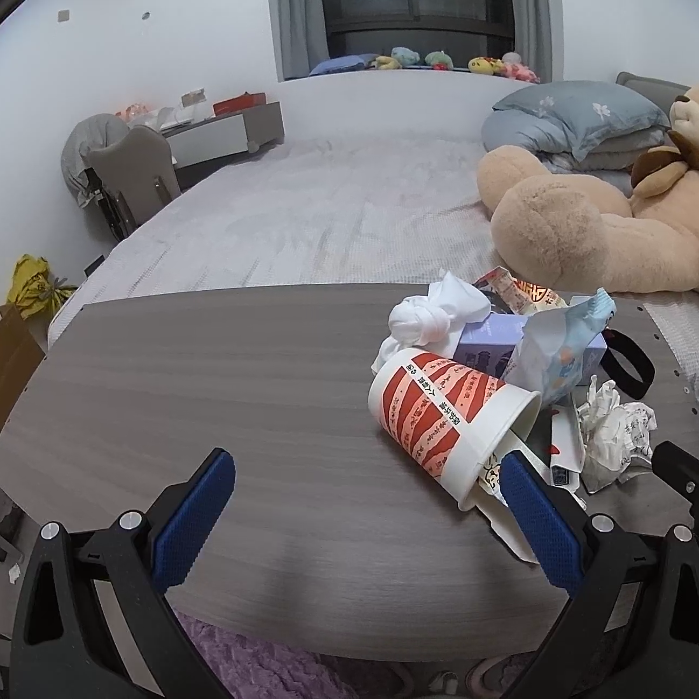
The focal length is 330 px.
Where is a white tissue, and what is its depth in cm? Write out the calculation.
Location: (431, 321)
Endpoints: (396, 306), (453, 354)
Apparent size = sqrt((453 - 396)**2 + (354 - 306)**2) = 75 px
Real size ~ 4.6 cm
Depth = focal length * real size / apparent size = 330 * 4.6 / 75 = 20.2 cm
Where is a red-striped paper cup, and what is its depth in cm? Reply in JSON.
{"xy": [449, 413], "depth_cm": 15.1}
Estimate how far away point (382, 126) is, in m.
1.38
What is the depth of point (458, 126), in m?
1.32
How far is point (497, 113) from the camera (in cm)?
106.3
